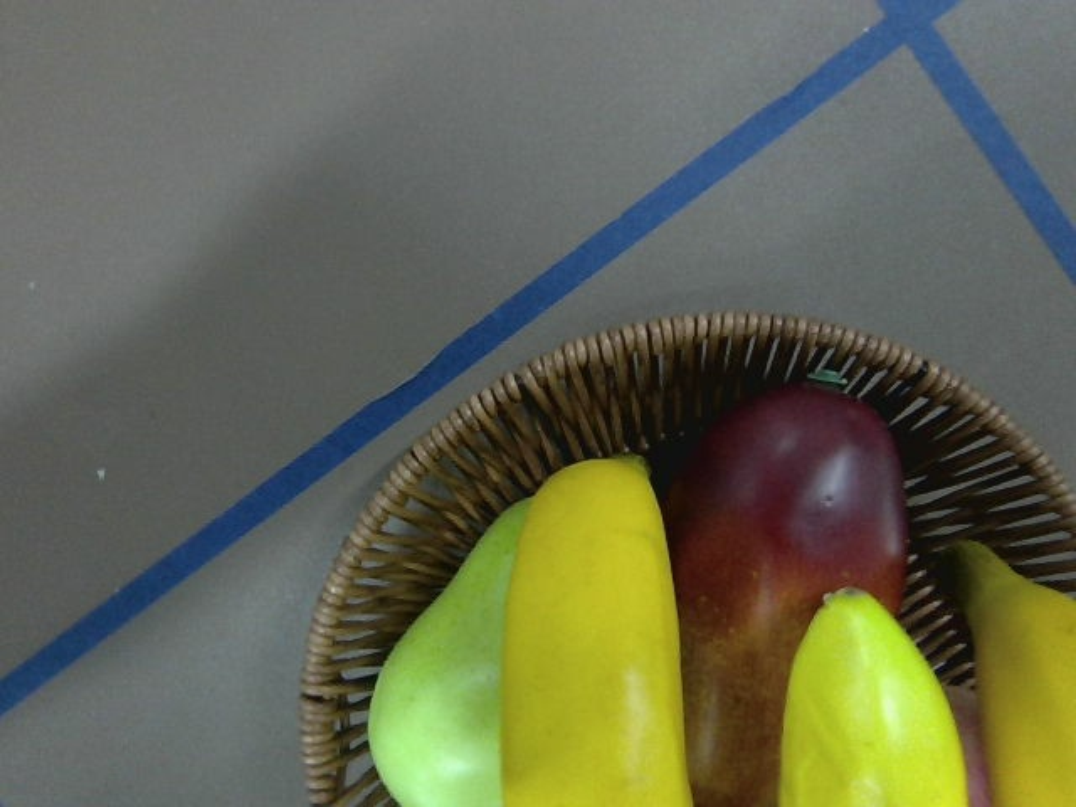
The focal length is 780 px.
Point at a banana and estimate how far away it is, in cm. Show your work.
Pixel: (868, 740)
Opposite edges: (787, 697), (945, 697)
Span in the image = 945 - 787 = 158 px
Real span: about 3.2 cm
Depth = focal length * real span / span in the image = 780 * 3.2 / 158 = 15.8 cm
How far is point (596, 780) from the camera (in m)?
0.145
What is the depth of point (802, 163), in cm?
24.3
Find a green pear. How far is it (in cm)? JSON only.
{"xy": [434, 706], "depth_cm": 19.1}
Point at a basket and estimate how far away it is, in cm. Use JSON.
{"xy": [632, 387], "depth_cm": 22.2}
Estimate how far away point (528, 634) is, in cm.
16.3
